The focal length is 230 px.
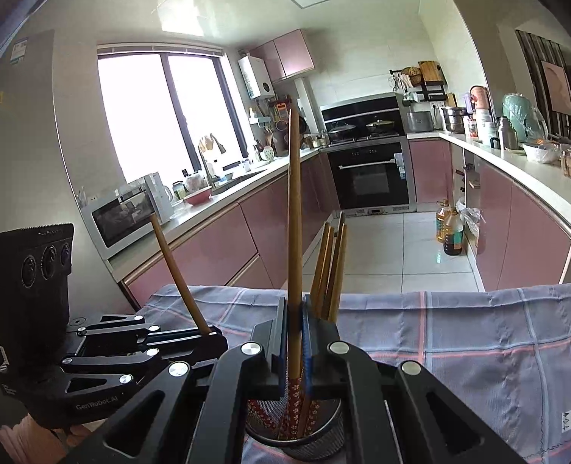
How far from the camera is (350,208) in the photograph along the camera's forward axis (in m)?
2.40

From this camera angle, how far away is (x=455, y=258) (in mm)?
1305

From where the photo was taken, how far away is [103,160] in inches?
39.10

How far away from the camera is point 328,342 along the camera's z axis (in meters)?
0.08

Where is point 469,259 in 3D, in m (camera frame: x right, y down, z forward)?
(1.262, 0.165, 1.225)

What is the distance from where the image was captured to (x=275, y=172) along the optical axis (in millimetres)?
1514

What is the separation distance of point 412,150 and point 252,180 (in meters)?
1.51

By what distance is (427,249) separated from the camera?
1519mm

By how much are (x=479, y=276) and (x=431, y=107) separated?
1919mm

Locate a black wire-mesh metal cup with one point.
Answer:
[320, 444]

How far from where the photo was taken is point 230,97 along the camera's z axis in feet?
6.99

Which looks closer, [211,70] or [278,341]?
[278,341]

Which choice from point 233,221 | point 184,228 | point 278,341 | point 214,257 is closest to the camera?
point 278,341

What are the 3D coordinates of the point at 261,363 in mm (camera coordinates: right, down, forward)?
(-9, 46, 73)

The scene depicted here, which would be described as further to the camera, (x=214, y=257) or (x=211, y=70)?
(x=211, y=70)

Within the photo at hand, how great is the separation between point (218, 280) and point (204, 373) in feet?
3.31

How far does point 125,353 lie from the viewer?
0.398ft

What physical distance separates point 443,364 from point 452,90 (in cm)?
263.3
